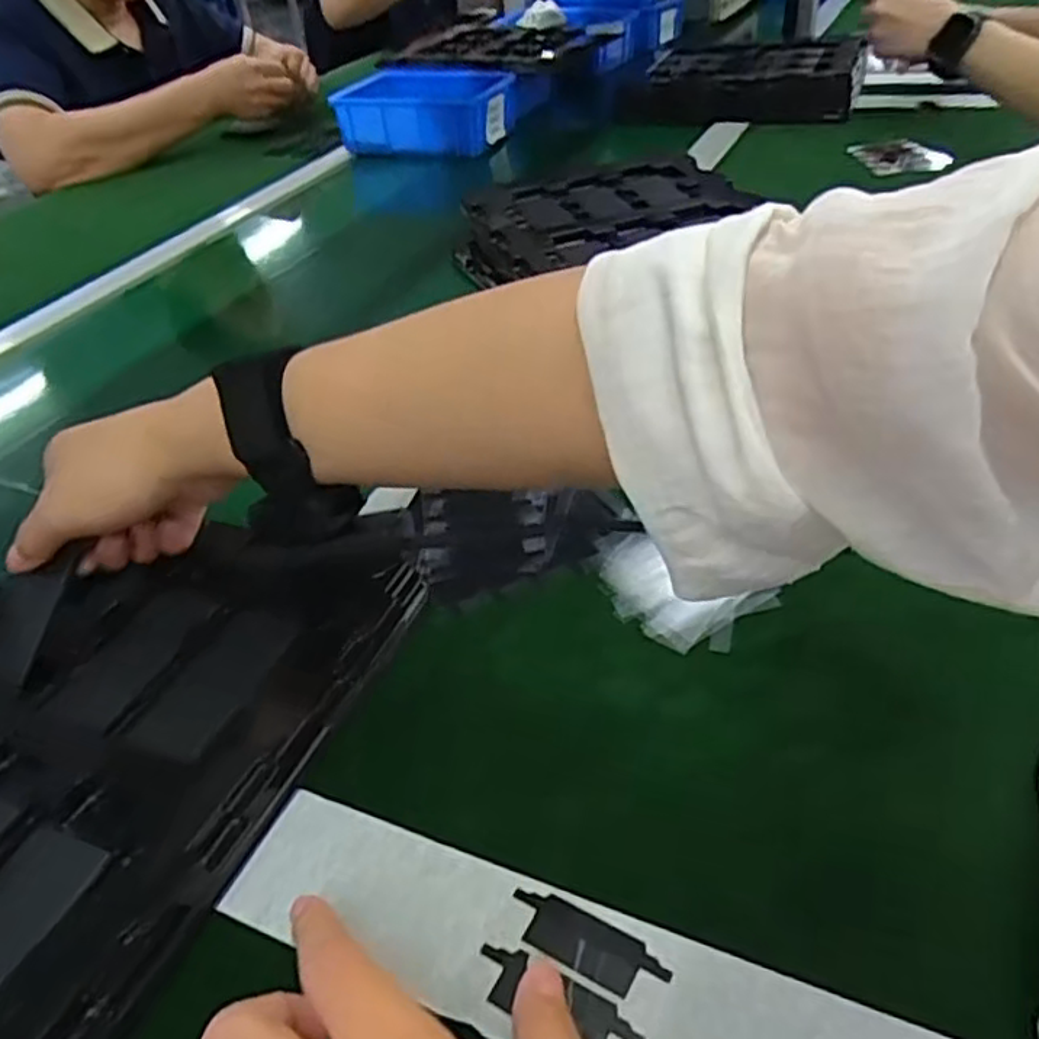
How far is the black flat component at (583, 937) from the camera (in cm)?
27.0
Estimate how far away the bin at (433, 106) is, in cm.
102.8
